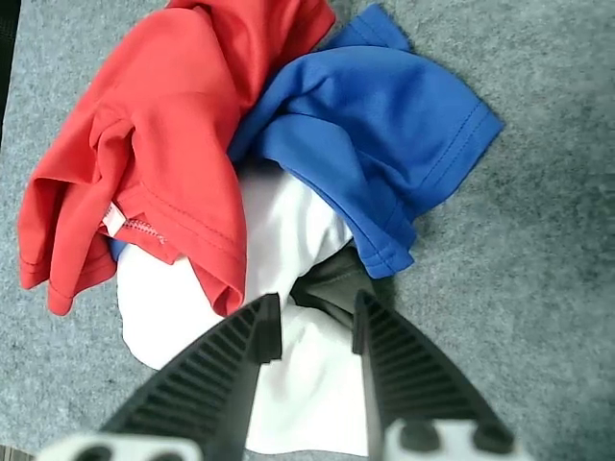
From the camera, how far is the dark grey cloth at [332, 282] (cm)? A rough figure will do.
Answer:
about 25 cm
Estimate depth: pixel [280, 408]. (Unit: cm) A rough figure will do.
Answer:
about 24 cm
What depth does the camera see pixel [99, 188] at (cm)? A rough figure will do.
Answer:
about 24 cm
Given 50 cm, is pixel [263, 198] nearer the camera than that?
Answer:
yes
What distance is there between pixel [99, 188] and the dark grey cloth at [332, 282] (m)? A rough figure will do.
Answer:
about 0.14 m
